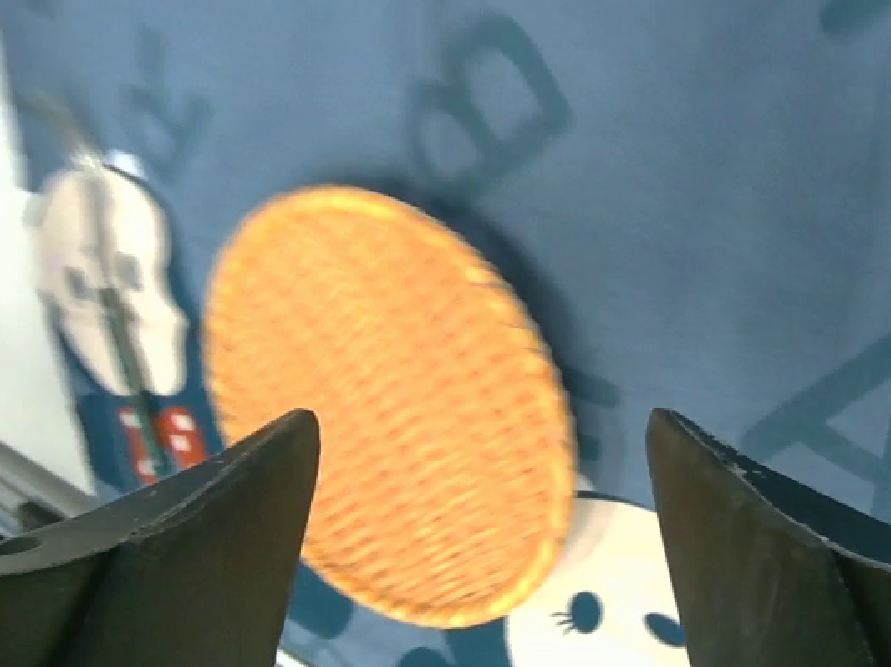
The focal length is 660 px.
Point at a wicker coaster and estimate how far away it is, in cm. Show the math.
Location: (351, 311)
Edges: (264, 206), (523, 600)
Size in the image = sqrt((523 - 264)^2 + (600 - 206)^2) = 472 px
True size: about 17.4 cm
Distance from the camera = focal length * true size / size in the image = 660 * 17.4 / 472 = 24.3 cm
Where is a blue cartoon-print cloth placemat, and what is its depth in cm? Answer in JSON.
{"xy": [734, 147], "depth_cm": 17.4}
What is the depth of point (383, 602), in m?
0.278
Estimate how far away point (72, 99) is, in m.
0.326
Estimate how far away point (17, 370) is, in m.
0.455
